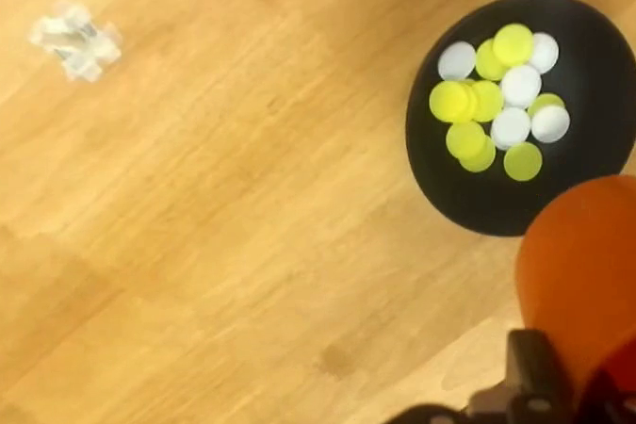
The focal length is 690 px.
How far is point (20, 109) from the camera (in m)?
0.480
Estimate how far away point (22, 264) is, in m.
0.535
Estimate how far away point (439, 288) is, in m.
0.610
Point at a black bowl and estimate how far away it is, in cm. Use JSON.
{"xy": [488, 203], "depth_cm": 53.6}
